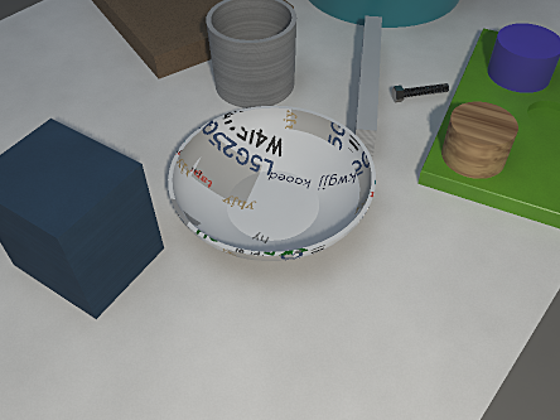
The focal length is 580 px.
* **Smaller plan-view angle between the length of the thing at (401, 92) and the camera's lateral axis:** 10°
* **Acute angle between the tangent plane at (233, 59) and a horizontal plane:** 89°
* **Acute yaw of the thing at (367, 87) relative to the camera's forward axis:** 9°
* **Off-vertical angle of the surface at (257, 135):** 47°
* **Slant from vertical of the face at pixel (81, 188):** 90°
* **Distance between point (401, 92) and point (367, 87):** 1.3 inches
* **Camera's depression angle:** 50°
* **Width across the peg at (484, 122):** 1.4 inches
